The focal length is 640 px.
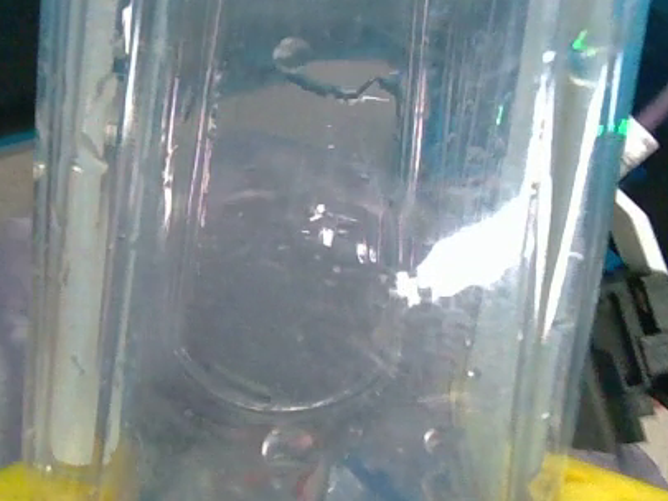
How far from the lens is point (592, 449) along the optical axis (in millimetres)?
257

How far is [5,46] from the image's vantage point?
0.56 metres

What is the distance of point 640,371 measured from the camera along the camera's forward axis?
258 mm

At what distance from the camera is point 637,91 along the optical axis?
71.1 cm

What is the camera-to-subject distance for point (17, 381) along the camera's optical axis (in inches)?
19.15

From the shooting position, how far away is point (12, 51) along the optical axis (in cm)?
56.5

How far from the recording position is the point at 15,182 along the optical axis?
59.2 cm

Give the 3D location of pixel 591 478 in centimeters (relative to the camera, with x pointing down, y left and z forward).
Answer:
(2.8, -3.1, 7.9)

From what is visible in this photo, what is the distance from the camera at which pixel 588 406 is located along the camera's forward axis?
257 mm

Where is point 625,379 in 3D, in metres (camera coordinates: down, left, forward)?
(0.052, -0.116, 0.262)

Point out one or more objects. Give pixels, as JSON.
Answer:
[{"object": "bottle", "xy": [314, 178]}]

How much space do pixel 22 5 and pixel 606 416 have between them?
1.792 ft
